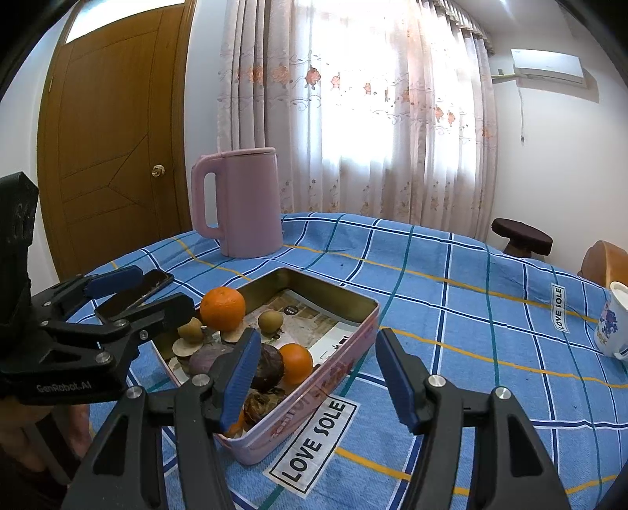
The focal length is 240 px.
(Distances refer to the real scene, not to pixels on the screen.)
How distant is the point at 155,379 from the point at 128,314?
0.151 meters

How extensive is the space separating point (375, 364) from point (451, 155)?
187.5 centimetres

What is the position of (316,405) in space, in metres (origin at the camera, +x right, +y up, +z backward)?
(-0.001, -0.112, -0.178)

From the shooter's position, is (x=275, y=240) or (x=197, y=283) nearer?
(x=197, y=283)

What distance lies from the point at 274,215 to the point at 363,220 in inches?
7.23

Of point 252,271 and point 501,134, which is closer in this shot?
point 252,271

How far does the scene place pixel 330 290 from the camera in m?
0.285

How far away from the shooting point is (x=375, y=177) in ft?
4.200

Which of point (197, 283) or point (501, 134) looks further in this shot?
point (501, 134)

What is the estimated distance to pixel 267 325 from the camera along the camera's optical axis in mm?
259

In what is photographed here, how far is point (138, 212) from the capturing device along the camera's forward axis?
850mm

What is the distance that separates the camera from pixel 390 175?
4.384ft

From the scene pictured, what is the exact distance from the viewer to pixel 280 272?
0.321 m

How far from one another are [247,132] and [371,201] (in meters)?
0.789

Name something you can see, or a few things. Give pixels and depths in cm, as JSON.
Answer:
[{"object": "blue cloth", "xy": [451, 298], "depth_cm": 32.3}]

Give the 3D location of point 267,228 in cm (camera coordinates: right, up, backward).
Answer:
(-9.8, 8.3, -46.8)

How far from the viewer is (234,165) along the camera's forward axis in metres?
0.394

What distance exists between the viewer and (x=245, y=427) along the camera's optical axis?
154mm
